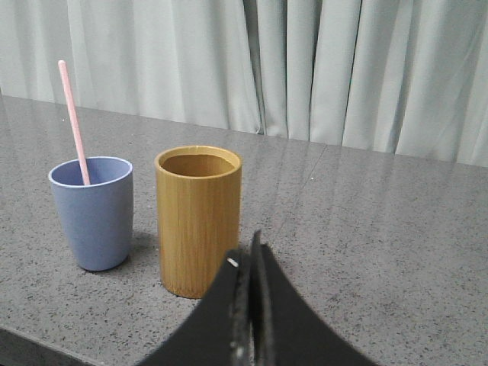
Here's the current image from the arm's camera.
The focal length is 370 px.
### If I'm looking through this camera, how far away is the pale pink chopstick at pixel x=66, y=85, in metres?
0.406 m

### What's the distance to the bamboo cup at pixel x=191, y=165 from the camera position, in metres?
0.388 m

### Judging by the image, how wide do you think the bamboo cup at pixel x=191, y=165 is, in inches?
3.0 in

